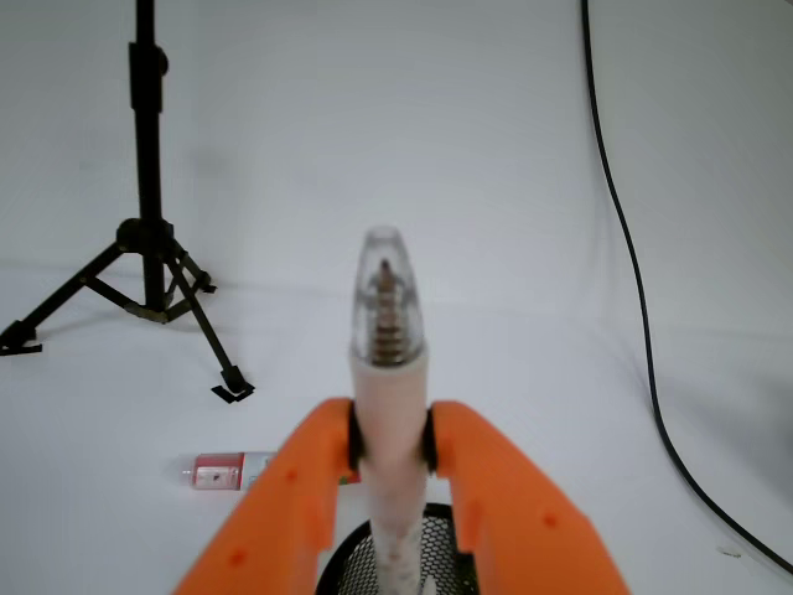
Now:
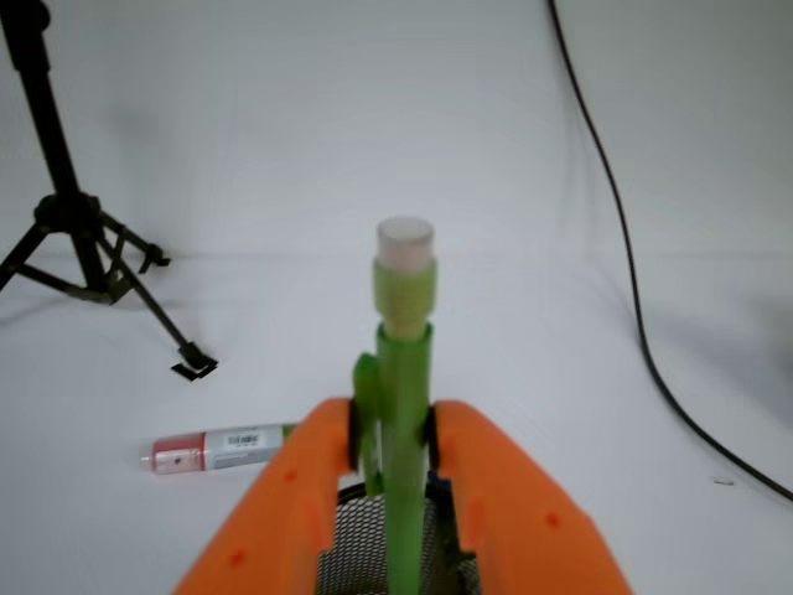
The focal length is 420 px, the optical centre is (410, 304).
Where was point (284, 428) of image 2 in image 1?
hidden
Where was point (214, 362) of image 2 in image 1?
[252, 387]
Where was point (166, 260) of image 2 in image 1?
[212, 288]
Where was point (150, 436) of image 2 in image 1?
[190, 453]
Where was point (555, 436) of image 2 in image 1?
[569, 493]
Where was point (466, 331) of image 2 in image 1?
[485, 382]
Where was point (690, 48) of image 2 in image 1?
[707, 143]
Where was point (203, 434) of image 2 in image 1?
[242, 454]
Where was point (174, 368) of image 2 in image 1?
[214, 390]
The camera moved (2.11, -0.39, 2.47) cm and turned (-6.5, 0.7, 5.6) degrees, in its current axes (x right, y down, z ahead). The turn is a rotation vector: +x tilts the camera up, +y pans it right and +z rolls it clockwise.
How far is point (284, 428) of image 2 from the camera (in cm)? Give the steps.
Match in image 1: hidden, so can't triangulate
Estimated depth ≈ 25.9 cm
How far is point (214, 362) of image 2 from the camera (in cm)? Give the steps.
Match in image 1: (252, 387)
Lens distortion: small
With the camera's turn undone = (252, 387) rotated by (6.5, -0.7, -5.6) degrees = (255, 354)
Shift in x = 255 − 214 = 41 px
Pixels from centre = 255 − 410 = -155 px
Depth = (focal length × move right − pixels from centre × move ahead) ÷ shift = (420 × 2.11 − (-155) × 2.47) ÷ 41 = (886.2 − (-382.85)) ÷ 41 = 1269.05 ÷ 41 = 31.0 cm
